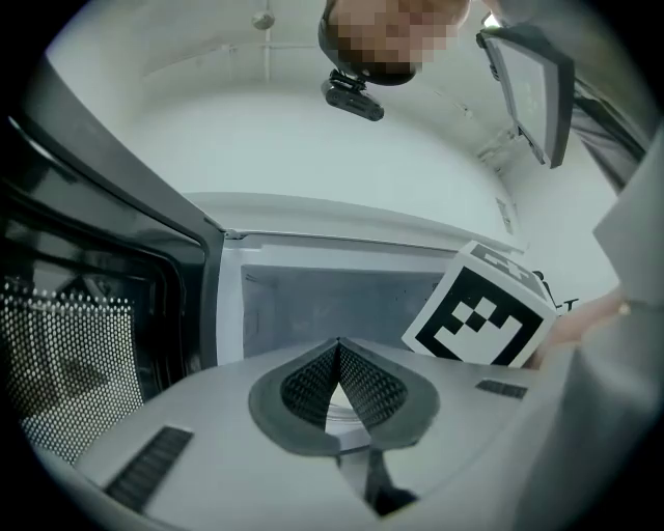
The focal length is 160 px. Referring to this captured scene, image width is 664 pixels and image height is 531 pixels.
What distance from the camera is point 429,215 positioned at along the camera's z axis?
971 millimetres

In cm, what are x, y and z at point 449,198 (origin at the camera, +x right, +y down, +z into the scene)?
(98.1, -54.8, 108.9)

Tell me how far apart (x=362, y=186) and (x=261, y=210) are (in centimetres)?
61.4

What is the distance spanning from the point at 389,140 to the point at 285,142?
0.842 metres

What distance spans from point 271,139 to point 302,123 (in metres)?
0.286

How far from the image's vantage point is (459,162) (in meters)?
1.324

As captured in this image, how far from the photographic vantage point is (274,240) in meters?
0.136

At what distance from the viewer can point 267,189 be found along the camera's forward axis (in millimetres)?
740

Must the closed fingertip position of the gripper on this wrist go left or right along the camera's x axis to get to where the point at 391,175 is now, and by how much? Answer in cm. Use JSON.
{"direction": "right", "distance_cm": 39.3}

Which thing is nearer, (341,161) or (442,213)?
(341,161)

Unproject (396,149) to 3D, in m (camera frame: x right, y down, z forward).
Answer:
(0.512, -0.922, 1.054)

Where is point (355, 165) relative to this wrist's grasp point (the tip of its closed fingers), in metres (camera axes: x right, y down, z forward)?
(0.132, -0.685, 0.797)

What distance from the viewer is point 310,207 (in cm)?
87.5

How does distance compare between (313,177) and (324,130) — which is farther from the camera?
(324,130)

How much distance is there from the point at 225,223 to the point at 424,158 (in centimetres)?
164.3

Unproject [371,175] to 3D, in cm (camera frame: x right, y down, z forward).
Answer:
(24.8, -56.7, 91.9)

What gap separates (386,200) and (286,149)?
2.274 feet

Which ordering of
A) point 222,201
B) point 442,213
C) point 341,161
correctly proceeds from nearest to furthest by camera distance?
1. point 222,201
2. point 341,161
3. point 442,213

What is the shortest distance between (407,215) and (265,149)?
3.209ft

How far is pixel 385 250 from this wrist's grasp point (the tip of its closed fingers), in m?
0.097

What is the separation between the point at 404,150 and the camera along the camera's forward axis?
1.076 meters

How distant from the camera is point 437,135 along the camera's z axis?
1349 mm

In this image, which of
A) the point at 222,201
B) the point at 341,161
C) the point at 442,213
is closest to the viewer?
the point at 222,201

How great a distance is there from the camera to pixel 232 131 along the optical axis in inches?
29.96

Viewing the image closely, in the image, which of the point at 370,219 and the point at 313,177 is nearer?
the point at 313,177

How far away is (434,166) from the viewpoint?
1140 mm
